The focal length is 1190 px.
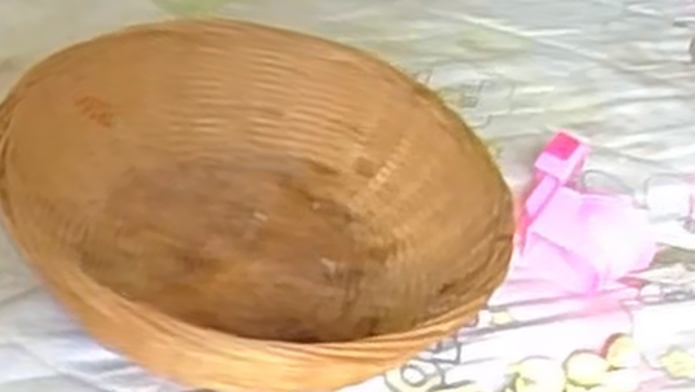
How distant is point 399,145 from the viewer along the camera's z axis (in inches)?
26.21

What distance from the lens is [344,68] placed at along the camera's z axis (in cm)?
67.1

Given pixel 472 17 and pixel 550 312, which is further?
pixel 472 17

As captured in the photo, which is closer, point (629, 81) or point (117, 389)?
point (117, 389)

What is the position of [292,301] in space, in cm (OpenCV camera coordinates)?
(-2.8, 5.3, 60.4)

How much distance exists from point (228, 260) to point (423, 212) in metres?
0.110

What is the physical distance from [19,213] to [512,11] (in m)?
0.455

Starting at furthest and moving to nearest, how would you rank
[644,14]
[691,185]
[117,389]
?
[644,14] → [691,185] → [117,389]

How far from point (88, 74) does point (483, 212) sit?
0.221 m

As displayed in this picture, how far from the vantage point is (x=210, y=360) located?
0.488 meters

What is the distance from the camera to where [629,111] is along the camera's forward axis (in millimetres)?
784

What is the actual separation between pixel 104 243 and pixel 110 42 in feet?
0.373

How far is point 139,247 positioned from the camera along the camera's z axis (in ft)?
1.999

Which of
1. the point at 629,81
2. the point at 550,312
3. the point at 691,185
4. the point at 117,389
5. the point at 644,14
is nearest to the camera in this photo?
the point at 117,389

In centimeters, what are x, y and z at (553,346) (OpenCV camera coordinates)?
(10.4, 7.5, 60.3)

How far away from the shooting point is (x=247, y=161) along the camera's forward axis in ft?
2.240

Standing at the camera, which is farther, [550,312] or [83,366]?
[550,312]

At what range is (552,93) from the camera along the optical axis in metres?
0.784

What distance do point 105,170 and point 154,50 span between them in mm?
74

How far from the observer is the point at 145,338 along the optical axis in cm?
48.9

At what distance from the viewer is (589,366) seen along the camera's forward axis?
0.595 meters

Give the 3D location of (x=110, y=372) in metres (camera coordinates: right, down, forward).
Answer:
(-0.108, 0.080, 0.544)

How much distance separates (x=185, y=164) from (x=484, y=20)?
28.3cm
